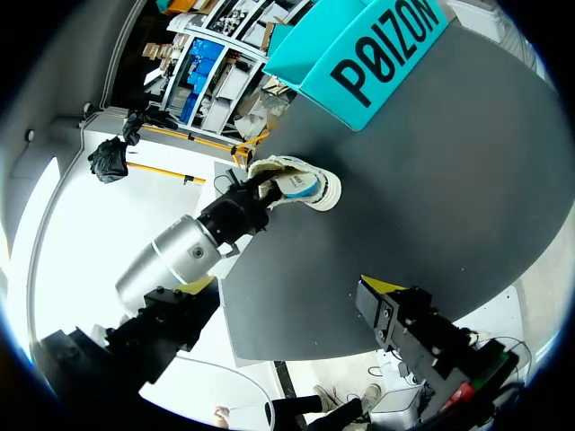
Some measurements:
### How far is the spot at [216, 91] located from the spot at [381, 104] (mm)?
Roughly 2203 millimeters.

### What's the range from the camera to the spot at [381, 104] (mm)?
Roughly 277 millimeters.

### How far apart, point to point, are the spot at [339, 57] and the spot at [284, 303] (mm)?
Roughly 497 millimeters.

### As seen in the photo, which lies farther from the camera: the spot at [154, 248] or the spot at [216, 238]?
The spot at [216, 238].

### distance camera the spot at [270, 338]
[mm]
Roughly 431 millimeters.

